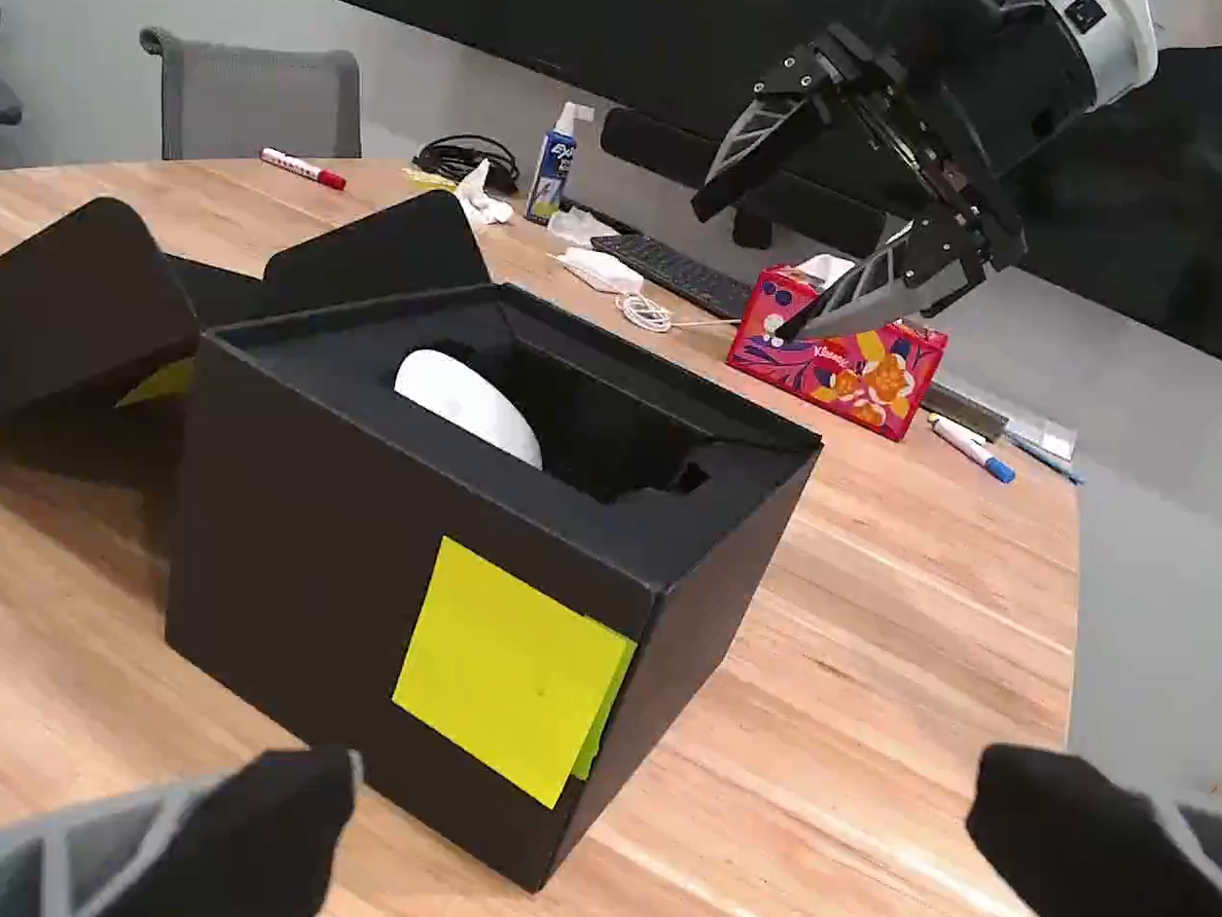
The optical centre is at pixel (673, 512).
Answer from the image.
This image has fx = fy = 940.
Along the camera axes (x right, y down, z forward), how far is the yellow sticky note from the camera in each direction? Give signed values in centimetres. -6.2, 6.9, 35.5
